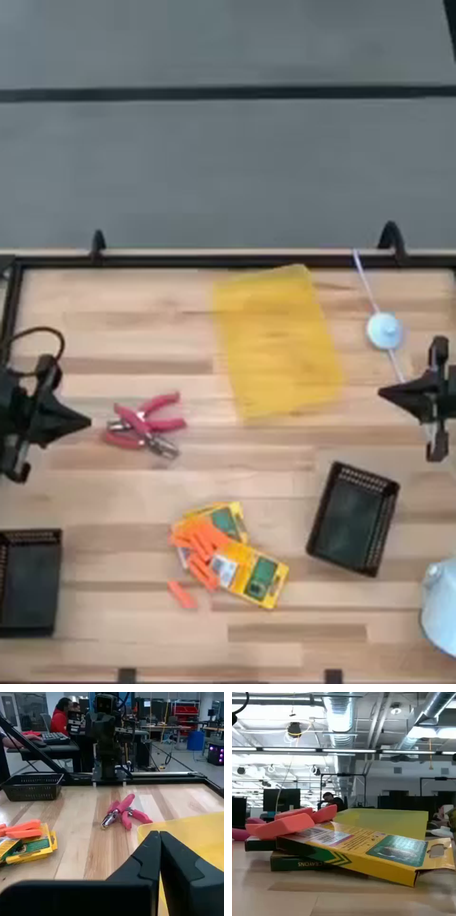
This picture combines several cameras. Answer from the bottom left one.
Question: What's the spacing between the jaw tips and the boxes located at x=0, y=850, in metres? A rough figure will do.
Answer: The gap is 0.34 m.

